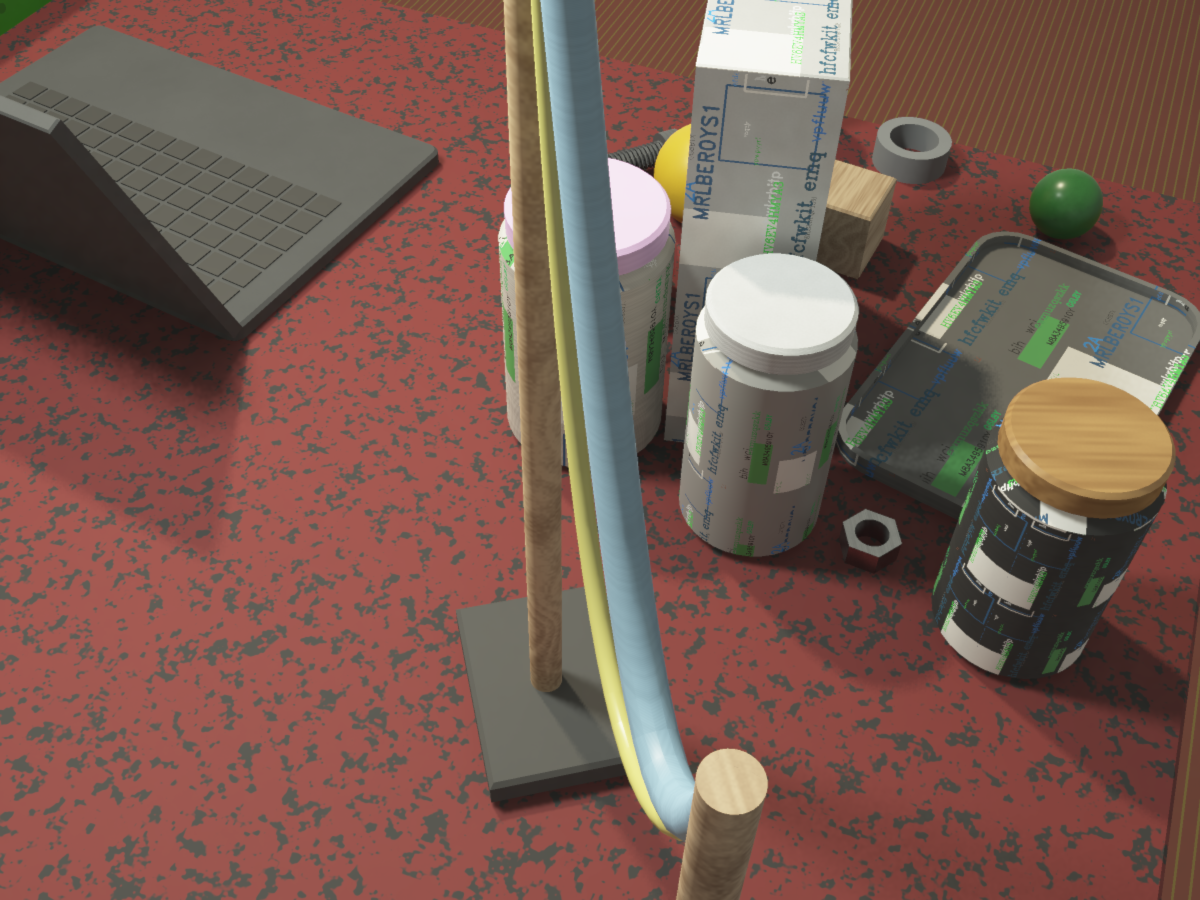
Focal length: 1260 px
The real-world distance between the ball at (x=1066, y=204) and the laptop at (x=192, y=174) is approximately 53.8 cm.
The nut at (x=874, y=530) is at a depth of 62.2 cm.
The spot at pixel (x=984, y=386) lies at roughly 69.5 cm from the camera.
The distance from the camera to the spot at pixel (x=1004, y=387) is 69.5 cm.
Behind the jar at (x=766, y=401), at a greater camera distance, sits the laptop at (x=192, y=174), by 26.3 cm.
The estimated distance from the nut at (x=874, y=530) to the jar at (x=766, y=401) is 12.7 cm.
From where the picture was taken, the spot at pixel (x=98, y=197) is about 58.4 cm away.
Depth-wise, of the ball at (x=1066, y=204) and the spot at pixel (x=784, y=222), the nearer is the spot at pixel (x=784, y=222).
